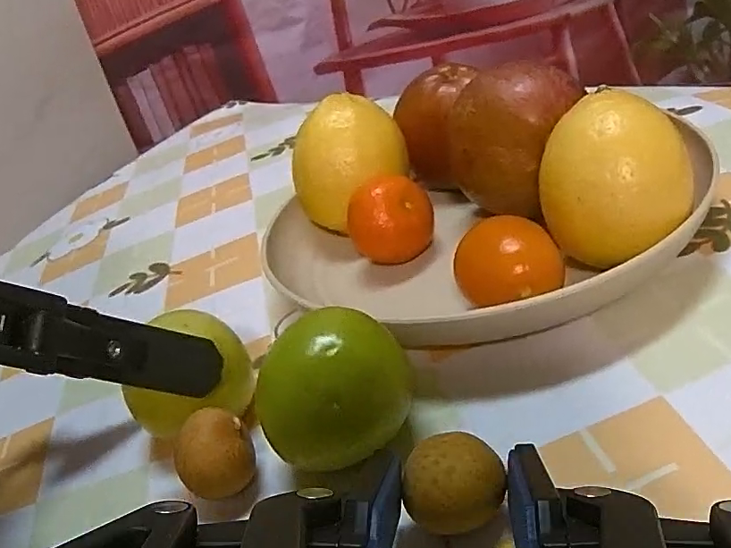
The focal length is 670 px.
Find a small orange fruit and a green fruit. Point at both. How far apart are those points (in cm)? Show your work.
Small orange fruit: pixel (507, 257), depth: about 21.6 cm
Green fruit: pixel (338, 382), depth: about 17.6 cm
Difference in the image plane: about 6.0 cm
Depth difference = 21.6 - 17.6 = 4.0 cm
Distance = sqrt(difference in the image plane^2 + depth difference^2) = sqrt(6.0^2 + 4.0^2) = 7.2 cm
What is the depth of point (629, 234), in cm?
21.8
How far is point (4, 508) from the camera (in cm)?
22.0
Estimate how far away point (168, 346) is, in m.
0.191
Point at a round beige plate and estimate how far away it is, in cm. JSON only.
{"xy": [313, 265], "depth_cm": 29.8}
